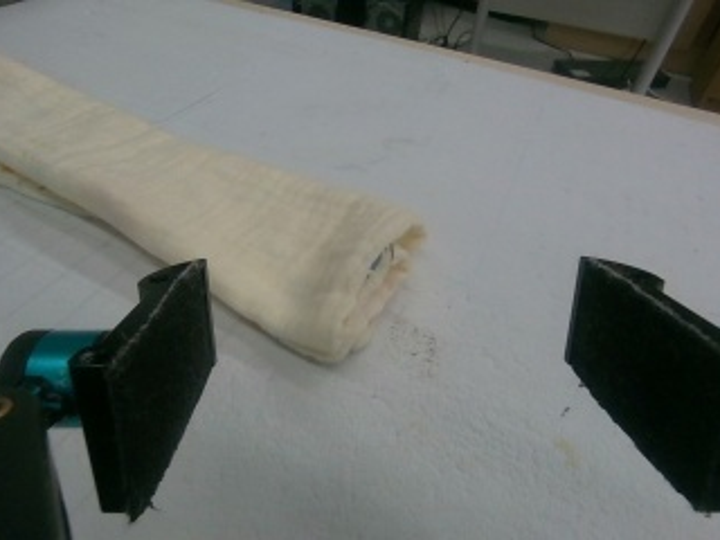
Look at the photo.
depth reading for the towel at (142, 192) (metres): 0.203
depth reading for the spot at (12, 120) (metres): 0.248
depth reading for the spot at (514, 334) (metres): 0.200
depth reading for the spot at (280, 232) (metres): 0.207
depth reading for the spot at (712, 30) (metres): 2.006
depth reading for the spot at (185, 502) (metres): 0.141
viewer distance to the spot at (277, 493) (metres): 0.146
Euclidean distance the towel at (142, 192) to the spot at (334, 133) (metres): 0.135
